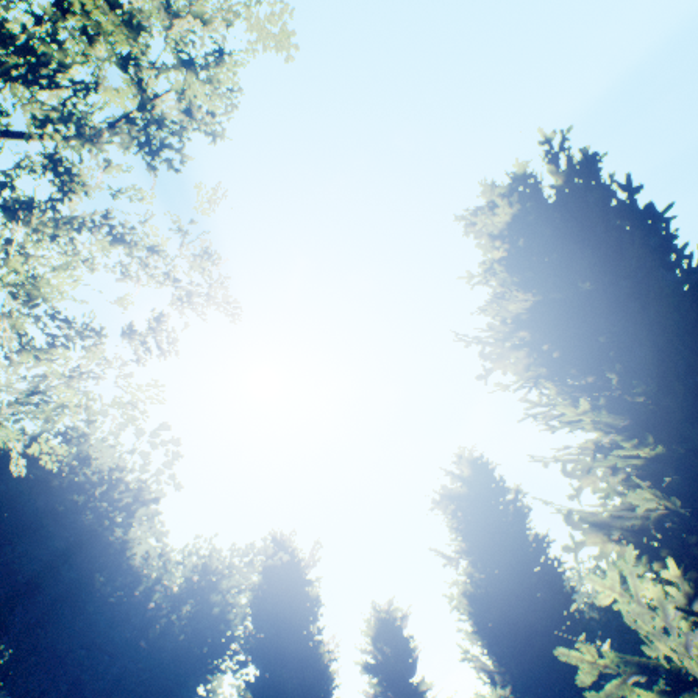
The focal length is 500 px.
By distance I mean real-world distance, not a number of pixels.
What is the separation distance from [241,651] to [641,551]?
2789 centimetres

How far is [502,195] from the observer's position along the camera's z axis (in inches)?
518

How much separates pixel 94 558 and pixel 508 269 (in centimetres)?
2466

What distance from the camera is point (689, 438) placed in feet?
23.7

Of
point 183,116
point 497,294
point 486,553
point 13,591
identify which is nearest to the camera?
point 183,116

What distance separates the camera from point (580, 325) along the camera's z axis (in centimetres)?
977

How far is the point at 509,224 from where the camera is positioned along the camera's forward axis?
11531 mm

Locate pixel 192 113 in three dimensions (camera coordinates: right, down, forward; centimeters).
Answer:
(-220, -328, 726)

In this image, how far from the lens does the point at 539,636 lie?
27268 mm

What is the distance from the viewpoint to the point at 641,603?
230 inches

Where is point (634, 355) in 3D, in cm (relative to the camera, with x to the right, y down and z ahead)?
(464, 14, 821)

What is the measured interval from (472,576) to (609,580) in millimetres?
31938

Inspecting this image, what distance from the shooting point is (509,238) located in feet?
38.3

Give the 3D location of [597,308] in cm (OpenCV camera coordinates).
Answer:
(440, -68, 903)

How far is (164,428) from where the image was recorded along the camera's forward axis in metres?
34.9

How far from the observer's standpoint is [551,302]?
9.53 metres

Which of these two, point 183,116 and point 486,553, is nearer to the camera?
point 183,116

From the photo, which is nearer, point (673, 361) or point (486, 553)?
point (673, 361)

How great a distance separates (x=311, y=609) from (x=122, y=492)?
14.2 meters

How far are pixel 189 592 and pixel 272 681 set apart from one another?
732 centimetres

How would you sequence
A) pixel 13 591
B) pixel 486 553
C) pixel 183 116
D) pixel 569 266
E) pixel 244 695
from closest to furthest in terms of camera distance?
pixel 183 116, pixel 569 266, pixel 13 591, pixel 244 695, pixel 486 553

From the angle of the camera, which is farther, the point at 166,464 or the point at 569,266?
the point at 166,464

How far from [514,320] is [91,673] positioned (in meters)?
36.4
